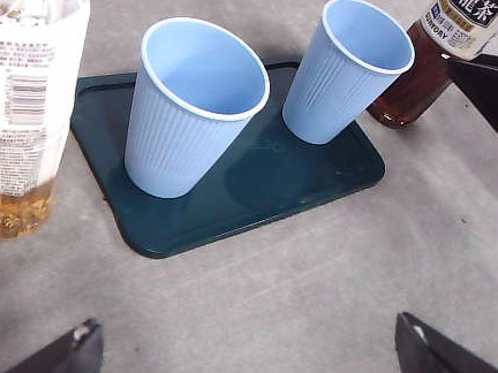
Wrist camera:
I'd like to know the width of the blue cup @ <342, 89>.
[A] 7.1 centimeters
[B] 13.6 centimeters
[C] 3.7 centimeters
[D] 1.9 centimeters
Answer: [A] 7.1 centimeters
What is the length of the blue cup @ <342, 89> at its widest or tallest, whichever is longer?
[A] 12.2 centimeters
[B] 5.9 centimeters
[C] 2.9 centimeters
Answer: [A] 12.2 centimeters
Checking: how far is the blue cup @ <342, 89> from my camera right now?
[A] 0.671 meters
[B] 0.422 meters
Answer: [B] 0.422 meters
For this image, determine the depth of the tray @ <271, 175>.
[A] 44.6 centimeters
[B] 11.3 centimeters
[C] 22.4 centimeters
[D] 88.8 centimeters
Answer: [A] 44.6 centimeters
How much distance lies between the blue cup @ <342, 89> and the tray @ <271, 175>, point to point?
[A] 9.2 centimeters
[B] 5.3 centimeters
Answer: [A] 9.2 centimeters
